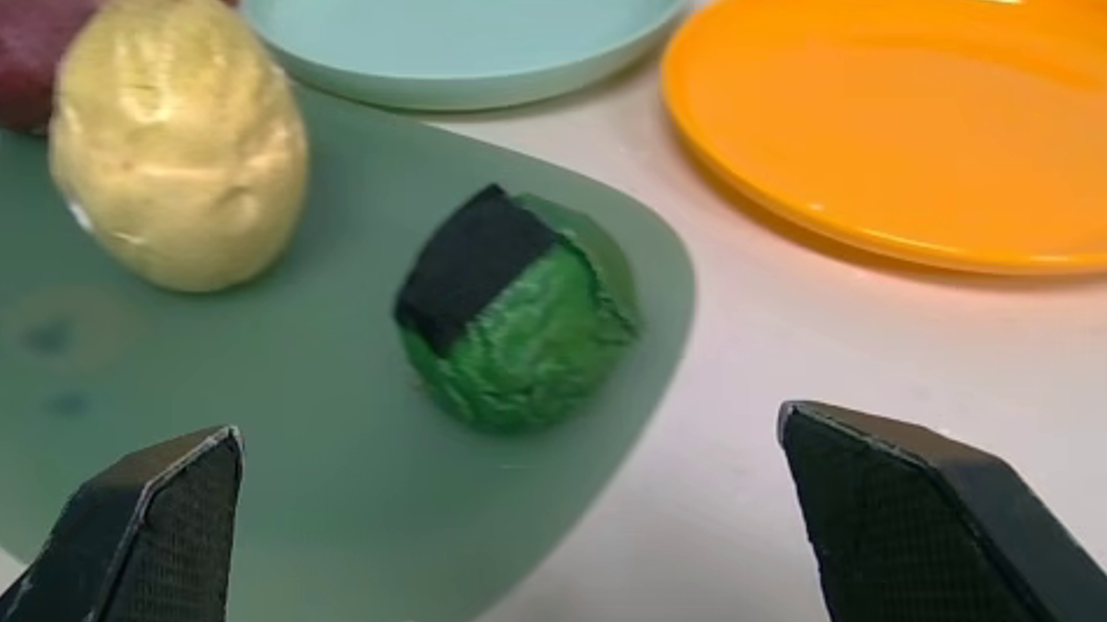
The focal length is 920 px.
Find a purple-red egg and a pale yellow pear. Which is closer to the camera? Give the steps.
Purple-red egg: at (10, 29), depth ~ 31.6 cm
Pale yellow pear: at (178, 129), depth ~ 23.0 cm
Comparison: 23.0 < 31.6
Closer: pale yellow pear
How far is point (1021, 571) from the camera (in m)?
0.065
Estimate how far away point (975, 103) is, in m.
0.336
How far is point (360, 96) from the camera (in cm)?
35.4
